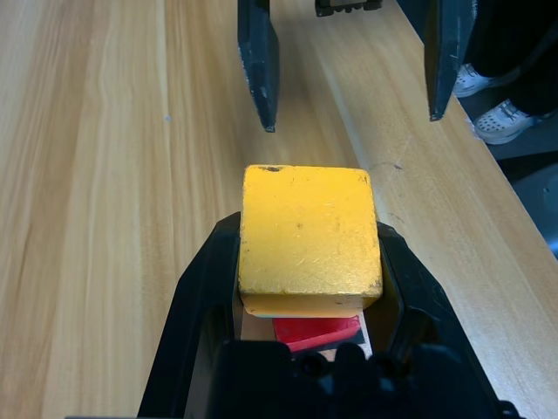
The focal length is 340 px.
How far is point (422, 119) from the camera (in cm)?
25.8
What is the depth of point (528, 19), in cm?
96.3
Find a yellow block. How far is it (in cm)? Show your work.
Location: (309, 264)
Opposite edges: (241, 241), (377, 241)
Size in the image = 377 − 241 = 136 px
Real size ≈ 3.7 cm
Distance from the camera = focal length × real size ÷ size in the image = 340 × 3.7 ÷ 136 = 9.2 cm
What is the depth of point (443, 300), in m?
0.079
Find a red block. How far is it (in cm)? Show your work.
Location: (301, 333)
Opposite edges: (275, 335), (357, 332)
Size in the image = √((357 − 275)² + (335 − 332)²) = 82 px
Real size ≈ 3.9 cm
Distance from the camera = focal length × real size ÷ size in the image = 340 × 3.9 ÷ 82 = 16.2 cm
